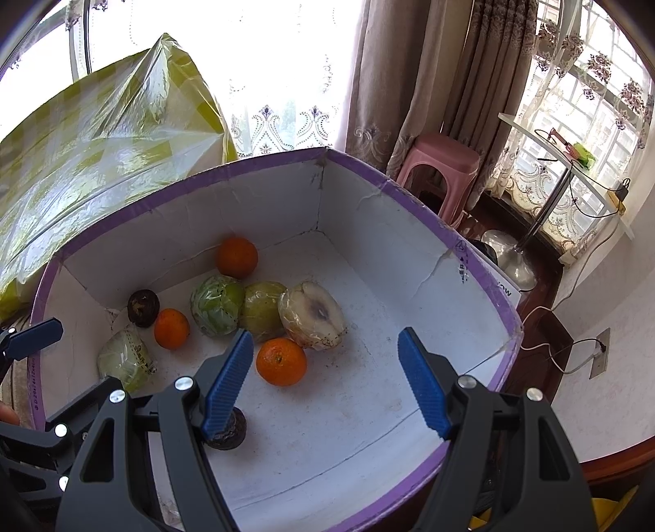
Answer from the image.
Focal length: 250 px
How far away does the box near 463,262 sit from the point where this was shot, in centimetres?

16.4 centimetres

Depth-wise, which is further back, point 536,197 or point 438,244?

point 536,197

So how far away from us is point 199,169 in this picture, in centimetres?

20.8 centimetres

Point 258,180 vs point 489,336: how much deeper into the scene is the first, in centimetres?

7.9 centimetres

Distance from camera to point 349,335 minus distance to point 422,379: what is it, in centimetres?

14.9 centimetres

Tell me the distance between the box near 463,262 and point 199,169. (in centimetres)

24.4 centimetres

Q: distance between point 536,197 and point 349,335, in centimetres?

161.5 centimetres

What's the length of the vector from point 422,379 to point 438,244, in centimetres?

12.4 centimetres

